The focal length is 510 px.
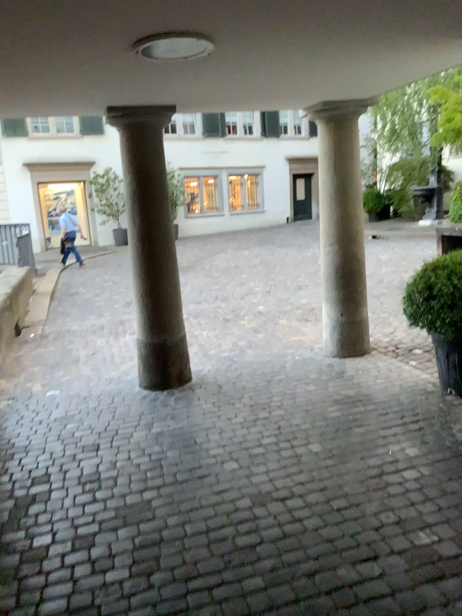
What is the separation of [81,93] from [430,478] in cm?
286

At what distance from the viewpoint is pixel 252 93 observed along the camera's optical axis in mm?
3281

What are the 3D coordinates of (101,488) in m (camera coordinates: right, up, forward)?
(-0.70, -1.01, 2.77)

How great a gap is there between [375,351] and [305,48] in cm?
310

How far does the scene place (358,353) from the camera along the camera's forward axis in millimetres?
4648

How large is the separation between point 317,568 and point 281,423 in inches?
55.1

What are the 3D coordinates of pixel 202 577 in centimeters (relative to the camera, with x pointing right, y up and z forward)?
(-11, -109, 203)

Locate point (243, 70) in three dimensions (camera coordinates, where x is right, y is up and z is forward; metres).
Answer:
(0.07, 1.21, 2.68)

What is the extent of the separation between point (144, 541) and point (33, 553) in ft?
1.61

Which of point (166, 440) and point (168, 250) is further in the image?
point (168, 250)

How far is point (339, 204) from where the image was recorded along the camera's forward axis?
4418mm

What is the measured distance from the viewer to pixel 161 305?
4.10 meters

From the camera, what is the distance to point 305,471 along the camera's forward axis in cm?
277

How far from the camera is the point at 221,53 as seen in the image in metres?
2.38

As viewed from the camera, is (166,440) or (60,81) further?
(166,440)

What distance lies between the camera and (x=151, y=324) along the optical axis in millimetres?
4121

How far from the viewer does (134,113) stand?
363 centimetres

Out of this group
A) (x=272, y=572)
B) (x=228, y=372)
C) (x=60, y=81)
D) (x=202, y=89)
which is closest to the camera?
(x=272, y=572)

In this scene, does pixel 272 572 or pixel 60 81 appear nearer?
pixel 272 572

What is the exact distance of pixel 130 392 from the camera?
14.0ft

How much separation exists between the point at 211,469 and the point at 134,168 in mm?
2279

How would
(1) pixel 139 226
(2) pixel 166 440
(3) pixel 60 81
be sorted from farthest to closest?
(1) pixel 139 226 > (2) pixel 166 440 > (3) pixel 60 81

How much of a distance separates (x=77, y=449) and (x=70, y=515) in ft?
2.48
